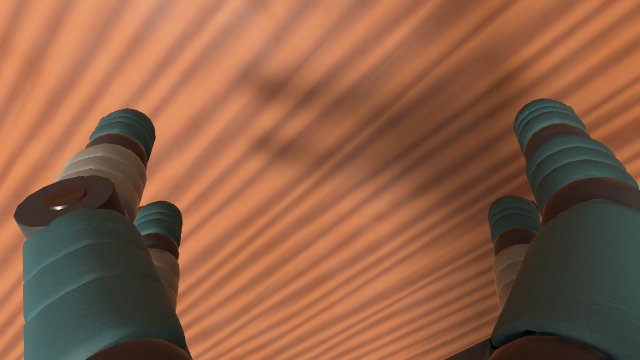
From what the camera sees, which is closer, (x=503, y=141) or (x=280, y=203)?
(x=503, y=141)

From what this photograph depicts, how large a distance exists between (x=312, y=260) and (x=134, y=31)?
0.19 meters

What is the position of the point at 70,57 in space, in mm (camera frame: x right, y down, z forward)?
(-134, -66, 194)

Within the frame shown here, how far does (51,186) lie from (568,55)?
9.11 inches

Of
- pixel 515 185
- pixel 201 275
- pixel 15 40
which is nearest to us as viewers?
pixel 15 40

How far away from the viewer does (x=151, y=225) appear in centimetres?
12.4

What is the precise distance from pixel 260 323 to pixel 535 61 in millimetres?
289

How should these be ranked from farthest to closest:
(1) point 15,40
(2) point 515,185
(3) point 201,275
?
(3) point 201,275 > (2) point 515,185 > (1) point 15,40

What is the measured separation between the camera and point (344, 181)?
0.24 m

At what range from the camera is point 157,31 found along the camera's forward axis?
7.32 inches

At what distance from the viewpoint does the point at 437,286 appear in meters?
0.29

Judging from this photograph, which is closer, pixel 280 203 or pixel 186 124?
pixel 186 124

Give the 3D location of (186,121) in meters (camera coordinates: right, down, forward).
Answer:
(-0.079, -0.035, 0.214)

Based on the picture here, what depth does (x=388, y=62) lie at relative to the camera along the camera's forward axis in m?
0.19

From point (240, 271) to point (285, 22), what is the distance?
0.625ft

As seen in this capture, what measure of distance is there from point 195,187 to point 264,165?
0.167 feet

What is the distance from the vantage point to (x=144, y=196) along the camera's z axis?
0.25 metres

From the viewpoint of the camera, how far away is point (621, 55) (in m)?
0.19

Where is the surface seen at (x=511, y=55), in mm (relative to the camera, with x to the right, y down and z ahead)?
(102, -66, 192)

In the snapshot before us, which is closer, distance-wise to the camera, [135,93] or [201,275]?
[135,93]

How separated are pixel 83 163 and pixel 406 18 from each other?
0.523ft

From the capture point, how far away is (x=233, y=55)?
0.19 m

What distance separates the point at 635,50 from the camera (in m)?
0.19
